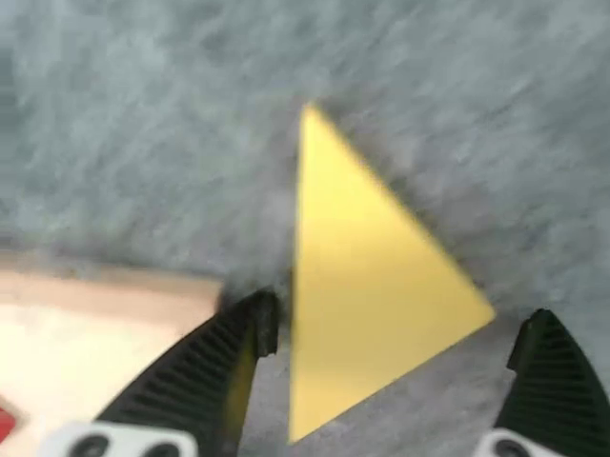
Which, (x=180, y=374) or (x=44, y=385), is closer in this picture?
(x=180, y=374)

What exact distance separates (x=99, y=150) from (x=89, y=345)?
0.055 m

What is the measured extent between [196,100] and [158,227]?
3.3 cm

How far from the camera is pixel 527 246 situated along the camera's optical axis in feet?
0.341

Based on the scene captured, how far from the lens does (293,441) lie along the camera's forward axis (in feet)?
0.451

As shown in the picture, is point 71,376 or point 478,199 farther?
point 71,376

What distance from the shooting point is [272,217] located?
10.2 cm

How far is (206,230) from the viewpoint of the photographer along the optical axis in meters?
0.104

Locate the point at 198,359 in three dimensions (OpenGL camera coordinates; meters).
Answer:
(-0.025, -0.028, -0.092)

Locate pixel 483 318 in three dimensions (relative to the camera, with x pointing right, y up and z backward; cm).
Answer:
(4.1, -2.2, -10.5)

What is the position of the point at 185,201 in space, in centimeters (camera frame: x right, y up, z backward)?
(-3.0, 0.6, -10.1)

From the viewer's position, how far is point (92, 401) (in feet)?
0.421

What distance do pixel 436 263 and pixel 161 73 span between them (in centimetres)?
7.2

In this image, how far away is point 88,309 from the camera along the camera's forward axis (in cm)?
10.6

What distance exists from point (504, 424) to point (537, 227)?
0.046 m

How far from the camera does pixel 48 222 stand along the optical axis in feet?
0.340

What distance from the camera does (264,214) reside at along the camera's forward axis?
0.102 m

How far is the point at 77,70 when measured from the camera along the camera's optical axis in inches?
3.46

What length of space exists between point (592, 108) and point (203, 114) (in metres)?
0.081

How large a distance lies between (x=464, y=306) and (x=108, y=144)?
0.090 m

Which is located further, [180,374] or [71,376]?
[71,376]
